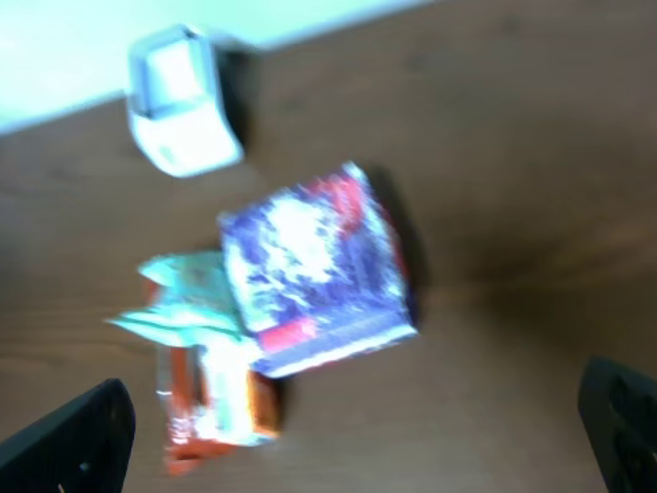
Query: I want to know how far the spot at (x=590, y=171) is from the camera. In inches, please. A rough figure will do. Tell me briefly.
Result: The z-distance from the camera to the spot at (x=590, y=171) is 13 in.
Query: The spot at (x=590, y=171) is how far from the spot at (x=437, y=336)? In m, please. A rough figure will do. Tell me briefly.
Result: Going straight from the spot at (x=437, y=336) to the spot at (x=590, y=171) covers 0.17 m.
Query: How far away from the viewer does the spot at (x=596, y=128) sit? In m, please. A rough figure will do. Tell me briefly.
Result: The z-distance from the camera to the spot at (x=596, y=128) is 0.35 m.
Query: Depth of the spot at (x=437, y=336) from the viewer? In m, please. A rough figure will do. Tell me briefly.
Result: From the lens, the spot at (x=437, y=336) is about 0.31 m away.
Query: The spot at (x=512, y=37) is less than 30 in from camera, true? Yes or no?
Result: Yes.
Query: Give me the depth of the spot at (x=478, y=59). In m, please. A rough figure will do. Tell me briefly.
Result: The camera sees the spot at (x=478, y=59) at a depth of 0.41 m.
